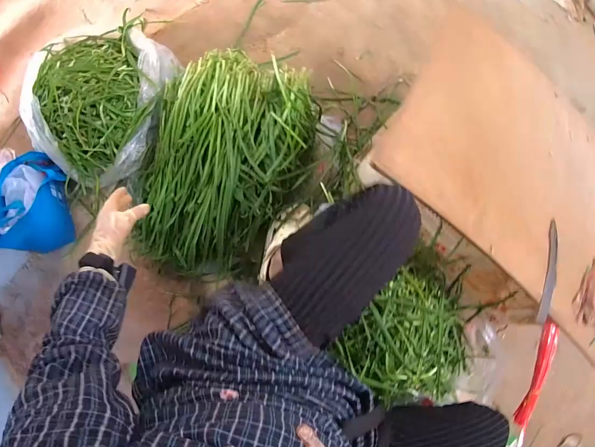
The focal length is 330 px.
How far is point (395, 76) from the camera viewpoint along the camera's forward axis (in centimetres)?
104.3

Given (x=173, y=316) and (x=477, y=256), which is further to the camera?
(x=173, y=316)

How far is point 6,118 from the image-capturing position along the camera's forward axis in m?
0.847

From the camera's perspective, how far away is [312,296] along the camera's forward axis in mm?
558

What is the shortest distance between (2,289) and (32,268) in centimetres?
16.8

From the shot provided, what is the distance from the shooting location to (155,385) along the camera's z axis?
0.388 meters

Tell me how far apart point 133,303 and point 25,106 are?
0.653 meters

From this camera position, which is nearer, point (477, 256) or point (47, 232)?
point (477, 256)

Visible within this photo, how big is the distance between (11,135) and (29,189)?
0.548 meters

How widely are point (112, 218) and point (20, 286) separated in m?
0.700

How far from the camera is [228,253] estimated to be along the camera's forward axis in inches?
31.69

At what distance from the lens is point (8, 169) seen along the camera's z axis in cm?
64.9

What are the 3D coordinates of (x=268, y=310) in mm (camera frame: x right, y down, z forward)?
(-36, 113, 420)

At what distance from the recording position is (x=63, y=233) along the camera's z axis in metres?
0.825

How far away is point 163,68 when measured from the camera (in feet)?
2.696

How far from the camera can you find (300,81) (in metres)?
0.767

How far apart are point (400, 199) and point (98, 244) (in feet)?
1.721

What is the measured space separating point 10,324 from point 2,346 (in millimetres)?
93

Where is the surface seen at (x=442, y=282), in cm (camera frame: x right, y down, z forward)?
(33.5, 13.3, 70.2)

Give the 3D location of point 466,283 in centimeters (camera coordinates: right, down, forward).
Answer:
(42.0, 14.5, 73.1)
